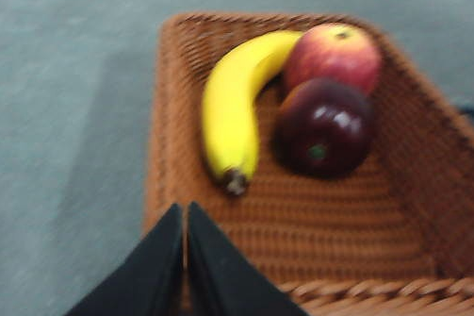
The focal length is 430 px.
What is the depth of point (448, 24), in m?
0.56
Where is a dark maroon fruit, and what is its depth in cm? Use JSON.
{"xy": [324, 126], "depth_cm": 26.7}
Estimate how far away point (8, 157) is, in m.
0.31
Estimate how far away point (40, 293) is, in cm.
22.2
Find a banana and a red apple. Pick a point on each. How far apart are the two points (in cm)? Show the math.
Banana: at (234, 103), depth ~ 29.1 cm
Red apple: at (334, 55), depth ~ 31.0 cm
Difference in the image plane ~ 8.2 cm
Depth difference = 31.0 - 29.1 = 1.9 cm
Total distance = sqrt(difference in the image plane**2 + depth difference**2) = sqrt(8.2**2 + 1.9**2) = 8.4 cm
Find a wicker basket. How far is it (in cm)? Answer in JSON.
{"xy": [404, 169], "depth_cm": 28.3}
